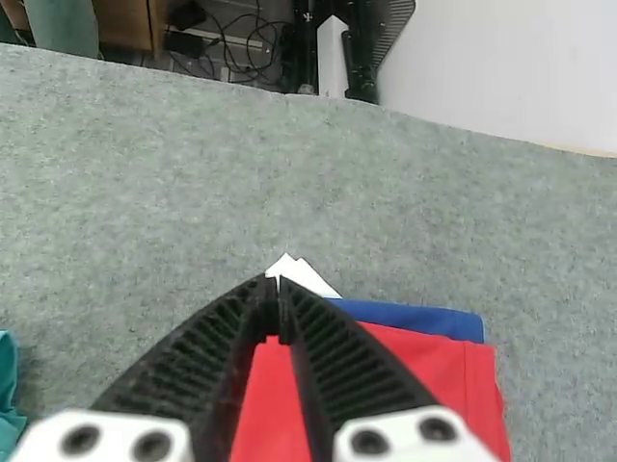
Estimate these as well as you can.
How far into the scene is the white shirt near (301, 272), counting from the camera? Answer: The depth is 33.5 cm.
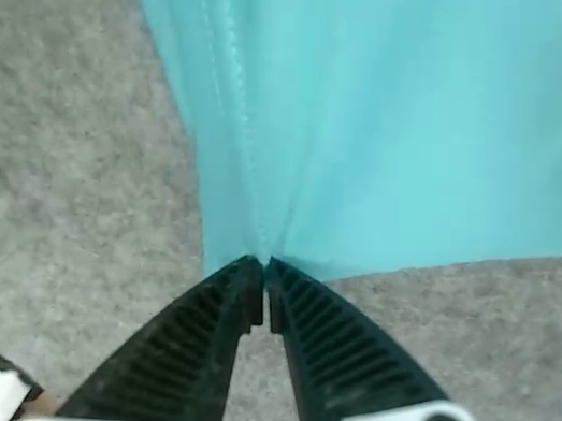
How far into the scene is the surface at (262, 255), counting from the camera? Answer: The depth is 12.8 cm.
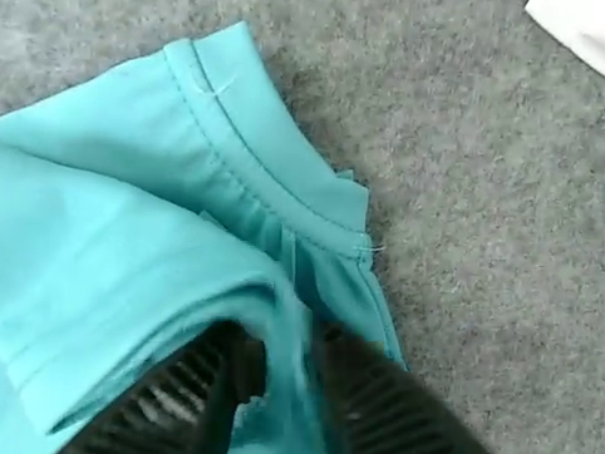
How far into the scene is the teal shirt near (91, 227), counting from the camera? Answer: The depth is 13.6 cm.
